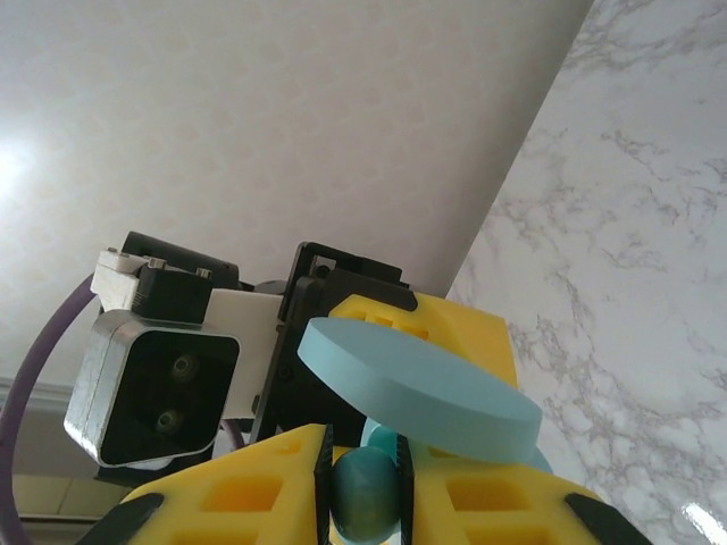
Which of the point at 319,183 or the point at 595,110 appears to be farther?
the point at 319,183

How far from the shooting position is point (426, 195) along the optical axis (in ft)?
2.383

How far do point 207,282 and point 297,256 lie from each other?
0.138 feet

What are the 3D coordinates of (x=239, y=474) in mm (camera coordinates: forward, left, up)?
(70, 20, -32)

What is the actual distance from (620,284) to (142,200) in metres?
0.602

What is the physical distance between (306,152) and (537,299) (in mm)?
377

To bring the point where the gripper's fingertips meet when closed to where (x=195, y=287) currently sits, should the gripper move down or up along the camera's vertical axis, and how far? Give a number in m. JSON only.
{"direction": "up", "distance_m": 0.031}

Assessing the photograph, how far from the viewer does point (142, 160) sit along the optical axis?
1.921 ft

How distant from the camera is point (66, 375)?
27.51 inches

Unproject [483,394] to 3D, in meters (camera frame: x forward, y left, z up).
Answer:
(0.083, -0.022, -0.023)

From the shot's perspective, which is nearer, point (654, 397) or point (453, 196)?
point (654, 397)

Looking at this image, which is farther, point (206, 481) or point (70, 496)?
point (70, 496)

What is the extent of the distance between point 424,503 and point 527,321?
0.540m

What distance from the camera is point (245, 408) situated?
0.178m

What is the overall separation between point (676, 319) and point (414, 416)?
42.5cm

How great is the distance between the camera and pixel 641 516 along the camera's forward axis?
38.3cm

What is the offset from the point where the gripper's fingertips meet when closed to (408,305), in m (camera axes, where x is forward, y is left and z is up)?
(0.036, -0.011, 0.026)

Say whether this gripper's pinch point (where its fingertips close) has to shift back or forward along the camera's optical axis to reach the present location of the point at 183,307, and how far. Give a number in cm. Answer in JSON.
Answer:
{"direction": "forward", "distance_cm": 5.1}

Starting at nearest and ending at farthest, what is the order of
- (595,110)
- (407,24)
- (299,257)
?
(299,257) < (595,110) < (407,24)

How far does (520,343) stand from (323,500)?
52.9 centimetres

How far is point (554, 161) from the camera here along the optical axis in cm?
59.1

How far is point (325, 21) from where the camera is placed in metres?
0.579

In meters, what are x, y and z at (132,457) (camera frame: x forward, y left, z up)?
(0.128, 0.068, -0.054)

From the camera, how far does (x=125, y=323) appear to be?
0.127 m

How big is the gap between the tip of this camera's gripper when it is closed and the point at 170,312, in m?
0.083

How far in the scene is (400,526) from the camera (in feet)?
0.287

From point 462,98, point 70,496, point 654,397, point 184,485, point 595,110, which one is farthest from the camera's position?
point 70,496
